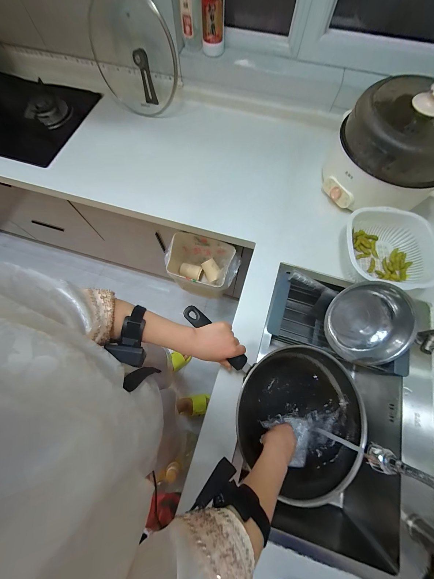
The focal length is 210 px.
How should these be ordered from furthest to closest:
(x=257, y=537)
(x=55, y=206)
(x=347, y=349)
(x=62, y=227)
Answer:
(x=62, y=227), (x=55, y=206), (x=347, y=349), (x=257, y=537)

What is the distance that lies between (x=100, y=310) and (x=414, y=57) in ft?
3.835

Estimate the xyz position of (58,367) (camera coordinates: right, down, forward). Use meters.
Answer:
(-0.174, 0.086, 0.228)

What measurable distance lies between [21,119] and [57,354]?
3.312 feet

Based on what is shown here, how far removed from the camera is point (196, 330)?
407 millimetres

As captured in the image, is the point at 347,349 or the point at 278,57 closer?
the point at 347,349

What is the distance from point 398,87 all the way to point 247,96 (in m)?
0.482

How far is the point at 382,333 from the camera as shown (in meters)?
0.585

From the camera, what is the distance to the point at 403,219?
580 mm

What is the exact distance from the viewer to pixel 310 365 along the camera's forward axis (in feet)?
1.794

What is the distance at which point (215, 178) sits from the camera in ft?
3.651

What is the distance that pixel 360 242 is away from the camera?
0.653 m

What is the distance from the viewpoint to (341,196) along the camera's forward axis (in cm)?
67.2

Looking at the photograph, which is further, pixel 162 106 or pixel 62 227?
pixel 62 227

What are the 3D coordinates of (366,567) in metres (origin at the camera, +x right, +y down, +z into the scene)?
(0.309, 0.574, 0.418)

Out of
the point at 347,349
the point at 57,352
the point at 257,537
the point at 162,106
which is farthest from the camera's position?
the point at 162,106

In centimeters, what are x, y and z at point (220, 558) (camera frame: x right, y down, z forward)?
(0.4, 30.9, 23.3)

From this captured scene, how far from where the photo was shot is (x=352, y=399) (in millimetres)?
508

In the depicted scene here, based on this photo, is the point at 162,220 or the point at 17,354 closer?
the point at 17,354

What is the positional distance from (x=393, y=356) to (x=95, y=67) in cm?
138.3

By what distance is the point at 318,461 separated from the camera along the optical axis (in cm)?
48.3

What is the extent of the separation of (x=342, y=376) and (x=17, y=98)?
4.409 feet
